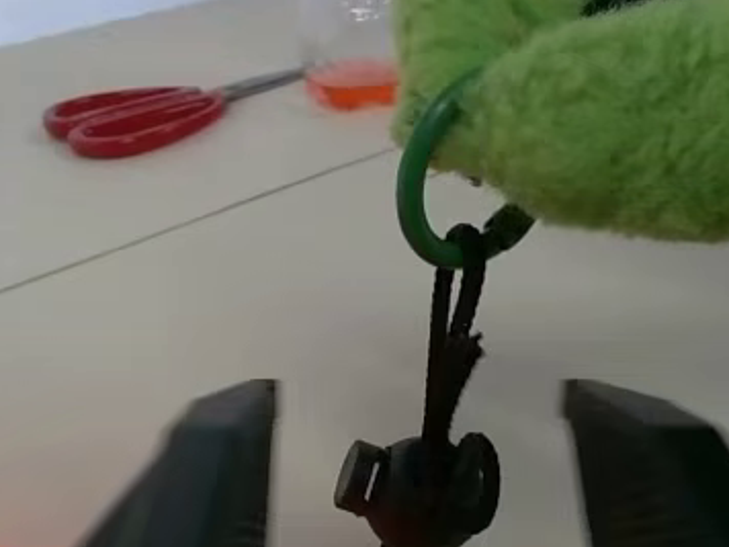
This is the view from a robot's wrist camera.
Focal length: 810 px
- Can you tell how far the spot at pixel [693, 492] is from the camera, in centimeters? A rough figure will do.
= 8
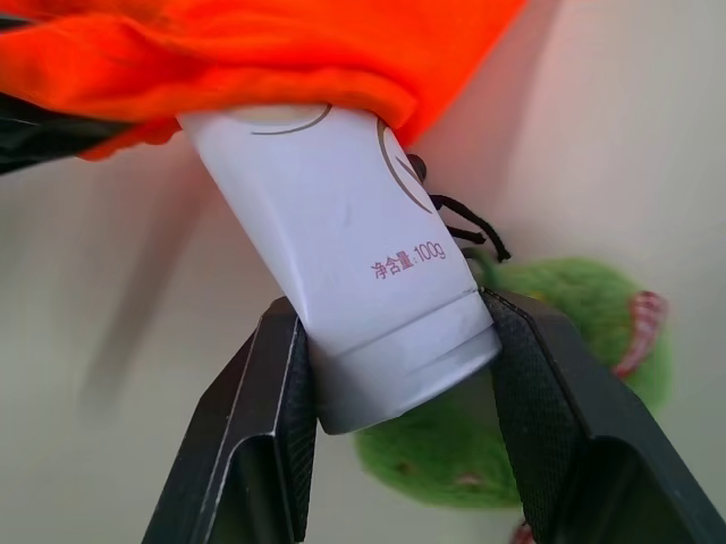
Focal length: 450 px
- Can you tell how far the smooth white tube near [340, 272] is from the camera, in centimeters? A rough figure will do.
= 8
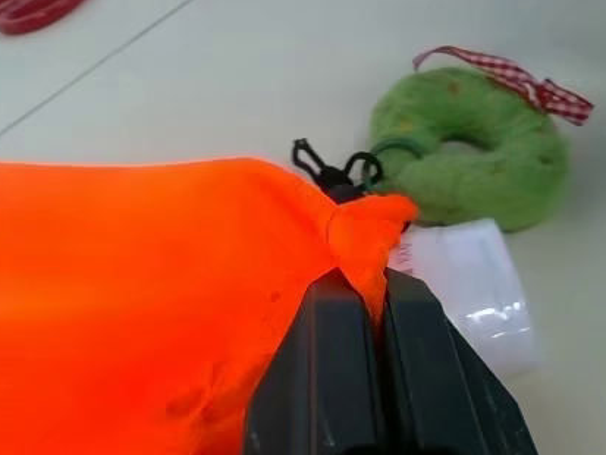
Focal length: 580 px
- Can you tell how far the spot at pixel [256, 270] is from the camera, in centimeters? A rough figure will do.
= 12
